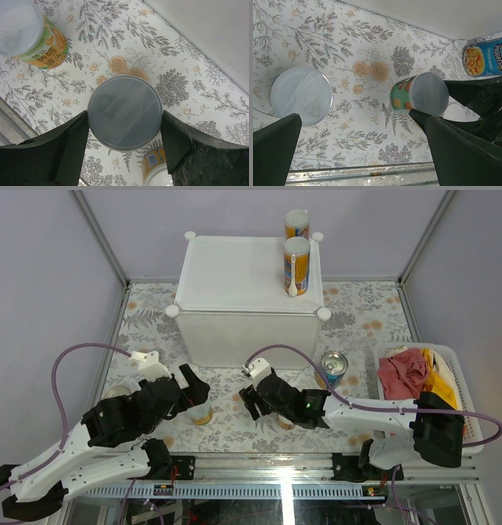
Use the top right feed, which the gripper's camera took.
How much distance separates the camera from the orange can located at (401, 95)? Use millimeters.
310 mm from the camera.

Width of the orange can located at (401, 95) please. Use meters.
I'd say 0.050 m.

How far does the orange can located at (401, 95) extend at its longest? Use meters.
0.088 m end to end.

